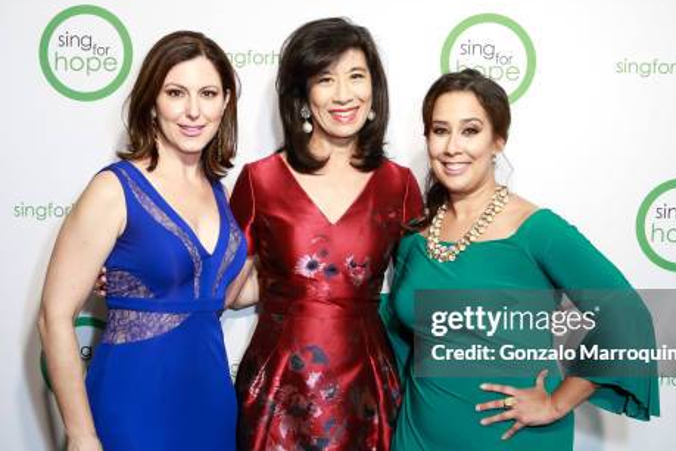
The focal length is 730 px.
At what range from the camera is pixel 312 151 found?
2.00 meters

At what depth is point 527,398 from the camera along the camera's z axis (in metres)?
1.72

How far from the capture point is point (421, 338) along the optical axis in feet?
5.84

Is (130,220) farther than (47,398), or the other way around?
(47,398)

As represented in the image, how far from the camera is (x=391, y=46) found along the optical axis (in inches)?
90.2

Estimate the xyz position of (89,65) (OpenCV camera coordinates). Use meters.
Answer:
(-0.79, -0.51, 2.31)

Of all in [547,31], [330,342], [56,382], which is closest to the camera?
[56,382]

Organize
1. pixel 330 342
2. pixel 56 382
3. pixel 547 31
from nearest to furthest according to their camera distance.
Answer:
pixel 56 382
pixel 330 342
pixel 547 31

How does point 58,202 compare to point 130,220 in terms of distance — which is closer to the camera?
point 130,220

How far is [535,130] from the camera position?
2.32 meters

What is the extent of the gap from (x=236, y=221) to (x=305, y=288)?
26 cm

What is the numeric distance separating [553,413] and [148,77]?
1.25 m

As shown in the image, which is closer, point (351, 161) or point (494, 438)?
point (494, 438)

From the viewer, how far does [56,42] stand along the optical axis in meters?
2.31

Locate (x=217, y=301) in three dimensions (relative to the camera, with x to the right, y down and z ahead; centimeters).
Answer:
(-30, 19, 178)

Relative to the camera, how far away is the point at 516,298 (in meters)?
1.71

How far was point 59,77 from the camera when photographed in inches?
90.9

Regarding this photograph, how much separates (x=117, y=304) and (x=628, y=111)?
65.8 inches

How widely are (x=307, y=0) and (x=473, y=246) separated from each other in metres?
1.02

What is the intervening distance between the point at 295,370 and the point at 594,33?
4.66ft

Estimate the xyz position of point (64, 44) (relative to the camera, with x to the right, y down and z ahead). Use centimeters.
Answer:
(-87, -57, 231)

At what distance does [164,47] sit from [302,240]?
586mm

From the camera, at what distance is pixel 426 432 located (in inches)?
69.0
